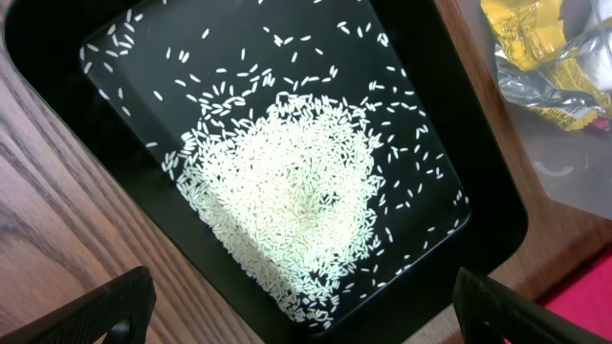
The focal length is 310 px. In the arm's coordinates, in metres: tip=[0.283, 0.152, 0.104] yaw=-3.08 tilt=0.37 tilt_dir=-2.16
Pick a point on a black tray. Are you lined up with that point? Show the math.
Black tray: at (406, 304)
Spot straight below the gripper: (265, 196)
Gap right in the picture ≈ 0.098 m
Gap up in the picture ≈ -0.079 m
Picture right, in the arm's axes = (cos(yaw), sin(yaw)) = (cos(-3.08), sin(-3.08)) = (-0.998, -0.062)
Picture up, in the arm's axes = (-sin(yaw), cos(yaw)) = (0.062, -0.998)
Move = gap right * picture right + gap up * picture up = 0.098 * (-0.998, -0.062) + (-0.079) * (0.062, -0.998) = (-0.103, 0.073) m
Target = tip + move = (0.283, 0.152) + (-0.103, 0.073) = (0.180, 0.225) m
Length of the move = sqrt((-0.103)^2 + 0.073^2) = 0.126 m
Lined up (within 0.02 m)? 0.126 >= 0.02, so no
